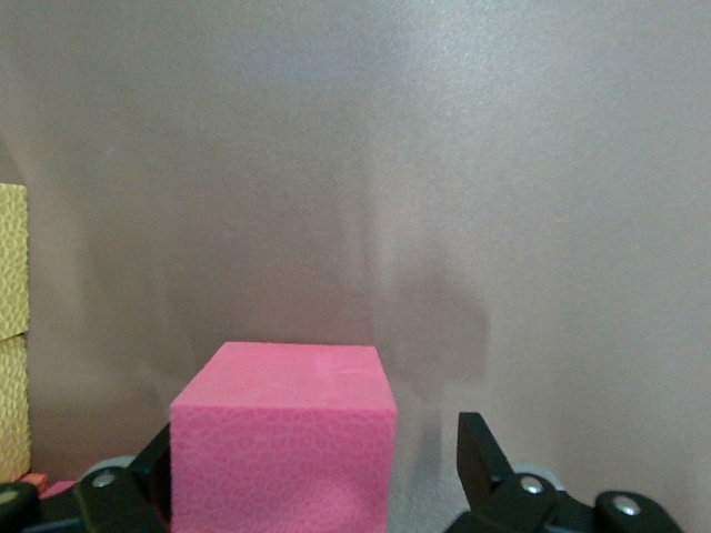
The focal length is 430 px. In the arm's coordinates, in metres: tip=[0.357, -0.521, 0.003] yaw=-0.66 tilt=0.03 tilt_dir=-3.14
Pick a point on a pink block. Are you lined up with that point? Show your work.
Pink block: pixel (282, 428)
Where the gripper would land: (332, 433)
Error right in the picture ≈ -0.007 m
Error up in the picture ≈ 0.027 m
Picture right, in the arm's axes = (cos(yaw), sin(yaw)) = (cos(-0.66), sin(-0.66)) = (0.790, -0.613)
Picture up, in the arm's axes = (-sin(yaw), cos(yaw)) = (0.613, 0.790)
Move = error right × picture right + error up × picture up = -0.007 × (0.790, -0.613) + 0.027 × (0.613, 0.790) = (0.011, 0.026) m
Goal = tip + move = (0.357, -0.521) + (0.011, 0.026) = (0.368, -0.495) m
Length of the move = √(0.011² + 0.026²) = 0.028 m
Lined up (within 0.02 m)? 0.028 ≥ 0.02, so no
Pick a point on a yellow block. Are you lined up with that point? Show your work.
Yellow block: pixel (13, 194)
Where the gripper would land: (332, 433)
Error right in the picture ≈ -0.119 m
Error up in the picture ≈ 0.093 m
Picture right, in the arm's axes = (cos(yaw), sin(yaw)) = (cos(-0.66), sin(-0.66)) = (0.790, -0.613)
Picture up, in the arm's axes = (-sin(yaw), cos(yaw)) = (0.613, 0.790)
Move = error right × picture right + error up × picture up = -0.119 × (0.790, -0.613) + 0.093 × (0.613, 0.790) = (-0.037, 0.146) m
Goal = tip + move = (0.357, -0.521) + (-0.037, 0.146) = (0.320, -0.375) m
Length of the move = √((-0.037)² + 0.146²) = 0.151 m
Lined up (within 0.02 m)? 0.151 ≥ 0.02, so no
